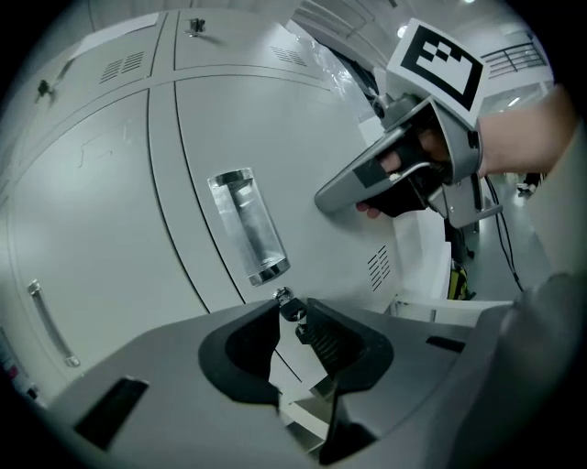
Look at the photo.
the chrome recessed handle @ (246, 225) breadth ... 4.2 cm
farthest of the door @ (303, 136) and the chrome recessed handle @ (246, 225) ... The door
